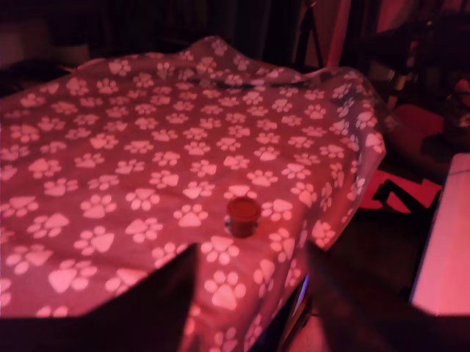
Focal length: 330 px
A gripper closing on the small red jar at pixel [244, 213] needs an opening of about 2.5 centimetres.
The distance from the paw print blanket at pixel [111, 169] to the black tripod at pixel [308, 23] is 113.8 centimetres.
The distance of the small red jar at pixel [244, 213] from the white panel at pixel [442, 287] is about 17.4 centimetres.
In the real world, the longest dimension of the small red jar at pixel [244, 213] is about 3.7 centimetres.
